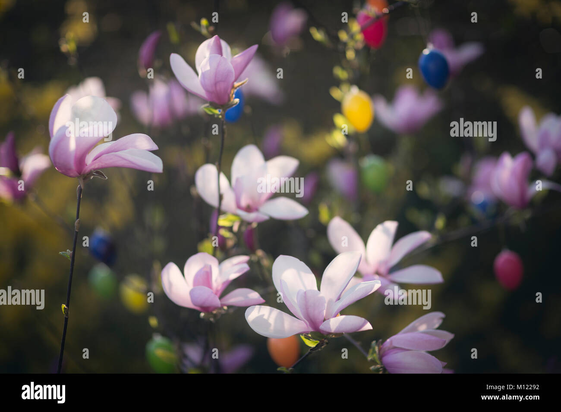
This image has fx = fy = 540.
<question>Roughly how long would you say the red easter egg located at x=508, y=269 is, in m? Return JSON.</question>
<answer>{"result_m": 0.060}</answer>
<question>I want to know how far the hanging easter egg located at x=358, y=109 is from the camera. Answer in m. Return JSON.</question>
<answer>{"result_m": 0.750}</answer>
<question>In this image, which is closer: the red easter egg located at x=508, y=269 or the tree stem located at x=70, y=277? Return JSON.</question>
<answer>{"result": "tree stem"}</answer>
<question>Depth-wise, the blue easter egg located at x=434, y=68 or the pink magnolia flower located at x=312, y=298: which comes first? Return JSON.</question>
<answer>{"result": "pink magnolia flower"}</answer>
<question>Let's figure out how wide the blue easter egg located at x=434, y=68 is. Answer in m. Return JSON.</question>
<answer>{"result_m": 0.038}</answer>
